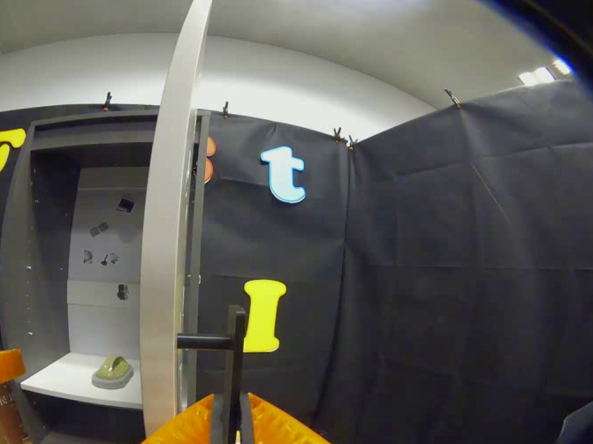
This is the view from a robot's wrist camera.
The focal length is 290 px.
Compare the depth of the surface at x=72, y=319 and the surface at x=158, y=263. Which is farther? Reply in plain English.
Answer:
Comparing how far the surface at x=72, y=319 and the surface at x=158, y=263 are from the camera, the farther is the surface at x=72, y=319.
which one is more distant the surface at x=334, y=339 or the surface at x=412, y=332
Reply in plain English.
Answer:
Of the surface at x=334, y=339 and the surface at x=412, y=332, the camera is farther from the surface at x=334, y=339.
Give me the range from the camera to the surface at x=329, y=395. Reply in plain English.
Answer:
The distance from the camera to the surface at x=329, y=395 is 37.2 in.
